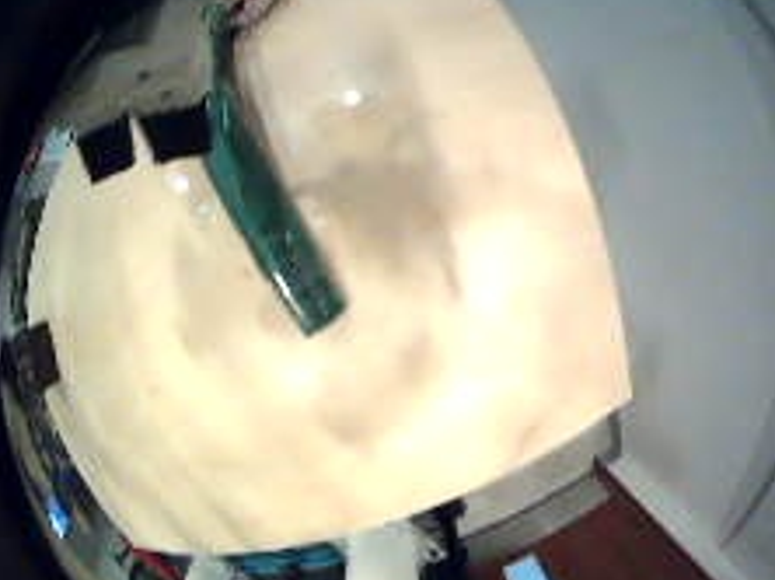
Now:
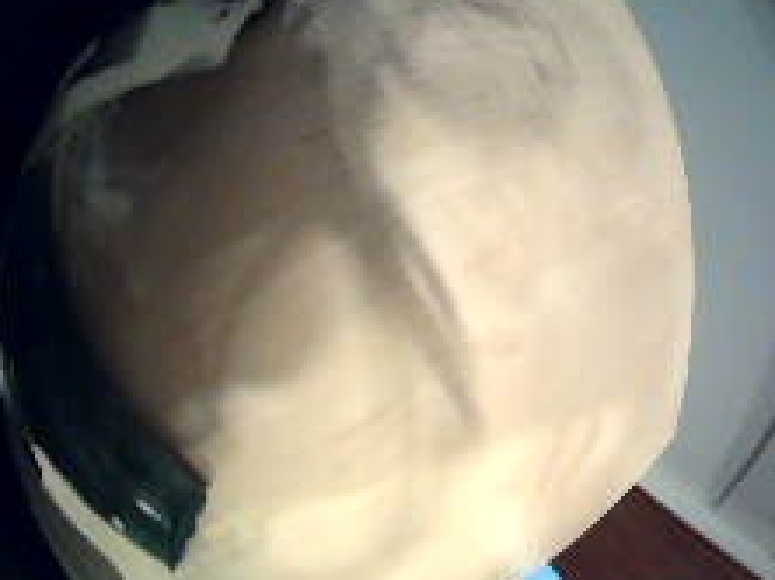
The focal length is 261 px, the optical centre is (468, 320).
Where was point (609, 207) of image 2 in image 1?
[505, 201]
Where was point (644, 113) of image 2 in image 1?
[539, 153]
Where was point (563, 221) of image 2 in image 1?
[477, 206]
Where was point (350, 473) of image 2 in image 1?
[382, 292]
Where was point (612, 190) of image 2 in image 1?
[508, 193]
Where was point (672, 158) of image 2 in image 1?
[566, 174]
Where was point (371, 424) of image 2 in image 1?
[395, 270]
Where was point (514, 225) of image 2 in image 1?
[454, 206]
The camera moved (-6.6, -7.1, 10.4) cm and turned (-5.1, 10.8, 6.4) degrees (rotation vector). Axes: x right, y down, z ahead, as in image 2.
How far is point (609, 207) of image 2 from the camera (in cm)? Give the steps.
Same point in image 1: (505, 201)
Lens distortion: too large to triangulate
Depth ≈ 7.8 cm
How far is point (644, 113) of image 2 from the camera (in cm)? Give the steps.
Same point in image 1: (539, 153)
Lens distortion: too large to triangulate
Depth ≈ 7.6 cm
